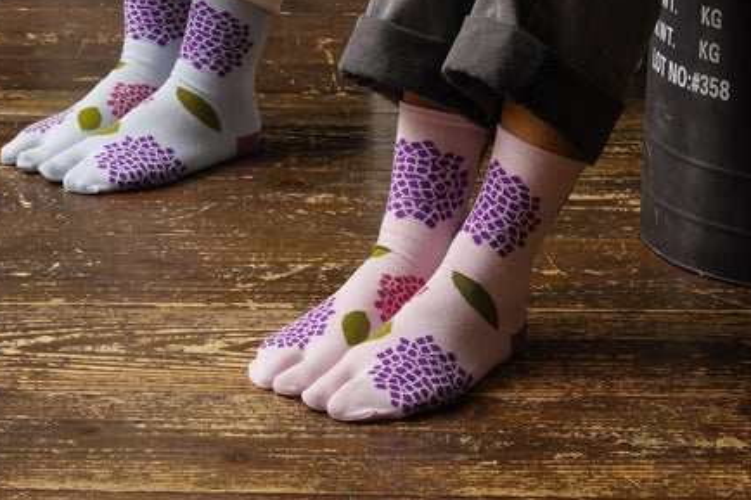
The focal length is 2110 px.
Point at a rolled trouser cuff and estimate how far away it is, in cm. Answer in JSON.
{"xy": [533, 82], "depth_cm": 161.8}
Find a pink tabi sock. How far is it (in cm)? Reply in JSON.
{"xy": [461, 298], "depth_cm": 170.0}
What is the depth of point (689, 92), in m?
1.879
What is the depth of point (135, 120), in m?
2.129
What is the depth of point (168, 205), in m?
2.058
